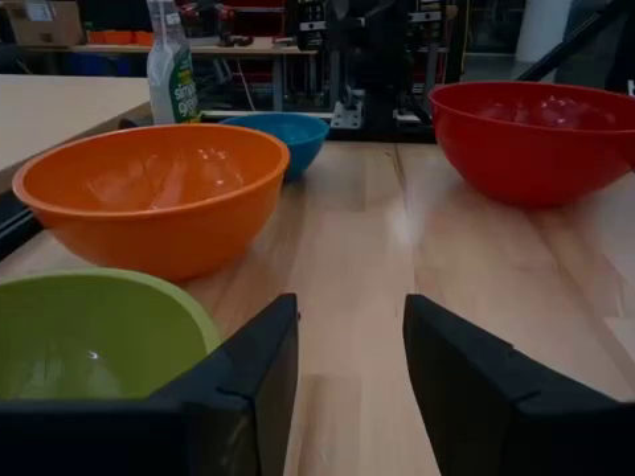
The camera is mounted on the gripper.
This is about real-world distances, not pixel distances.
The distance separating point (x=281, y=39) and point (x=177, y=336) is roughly 3212 millimetres.
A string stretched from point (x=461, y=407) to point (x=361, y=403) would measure 202 millimetres.
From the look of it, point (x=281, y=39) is 3075 millimetres from the camera.
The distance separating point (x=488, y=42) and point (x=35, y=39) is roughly 4331 millimetres.
